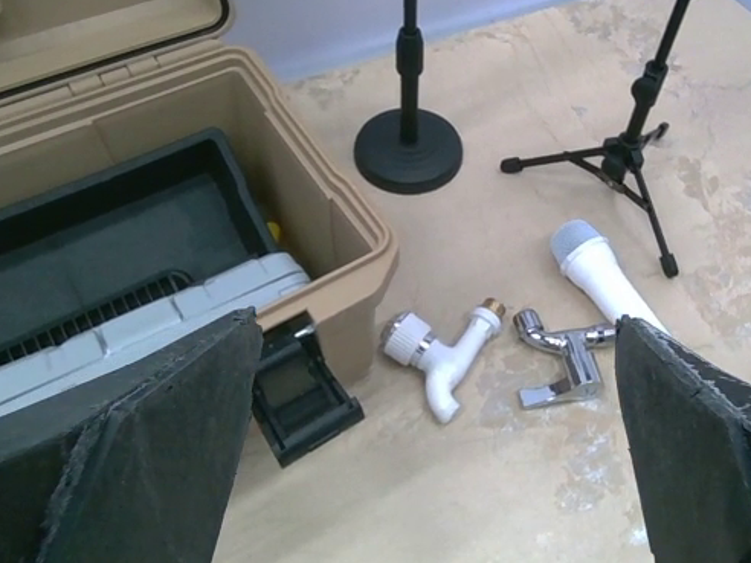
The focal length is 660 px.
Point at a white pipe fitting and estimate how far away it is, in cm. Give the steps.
Position in the image: (412, 345)
Endpoints: (390, 321), (472, 363)
Size in pixels = sqrt((472 - 390)**2 + (363 - 321)**2) = 92 px
Actual size ~ 7.2 cm
Depth = focal length * actual size / size in pixels = 660 * 7.2 / 92 = 51.7 cm
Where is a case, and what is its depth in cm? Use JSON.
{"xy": [25, 63], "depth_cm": 43.7}
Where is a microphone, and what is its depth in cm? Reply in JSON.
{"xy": [583, 252], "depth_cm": 56.2}
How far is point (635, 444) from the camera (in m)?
0.130
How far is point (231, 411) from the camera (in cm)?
12.7
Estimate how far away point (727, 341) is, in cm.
57.3
